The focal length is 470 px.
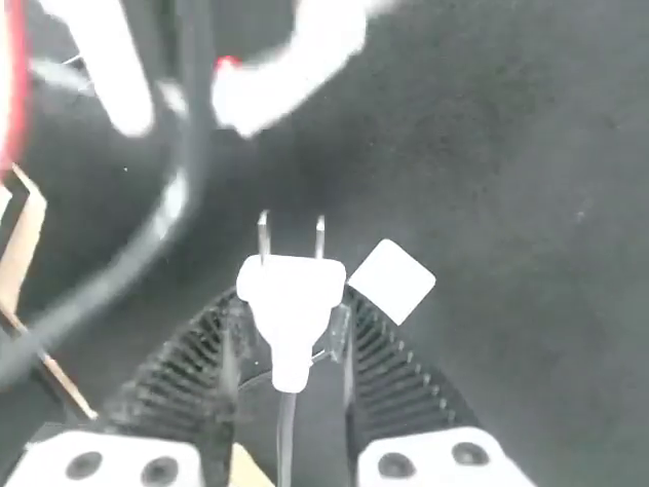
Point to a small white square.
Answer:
[391, 278]

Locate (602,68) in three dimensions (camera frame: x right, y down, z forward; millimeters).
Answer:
(133, -84, 225)

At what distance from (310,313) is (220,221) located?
120 millimetres

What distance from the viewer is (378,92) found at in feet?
0.723

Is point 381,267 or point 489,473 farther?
point 381,267

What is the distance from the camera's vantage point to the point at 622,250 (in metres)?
0.246

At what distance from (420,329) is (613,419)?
0.127 meters

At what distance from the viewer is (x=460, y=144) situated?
228mm

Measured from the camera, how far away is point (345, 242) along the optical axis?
23.5 cm

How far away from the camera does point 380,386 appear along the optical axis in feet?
0.307

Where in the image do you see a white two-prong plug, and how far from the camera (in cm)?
(291, 298), 12.3 cm

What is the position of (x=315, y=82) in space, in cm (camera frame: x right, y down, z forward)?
(-0.4, -7.5, 21.7)

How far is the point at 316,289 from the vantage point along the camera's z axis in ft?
0.409

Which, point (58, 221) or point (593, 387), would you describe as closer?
point (58, 221)

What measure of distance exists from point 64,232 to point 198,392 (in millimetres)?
171

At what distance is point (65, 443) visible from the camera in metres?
0.075

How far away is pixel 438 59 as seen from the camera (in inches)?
8.62

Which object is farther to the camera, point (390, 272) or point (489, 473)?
point (390, 272)

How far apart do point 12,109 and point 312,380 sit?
19.5cm
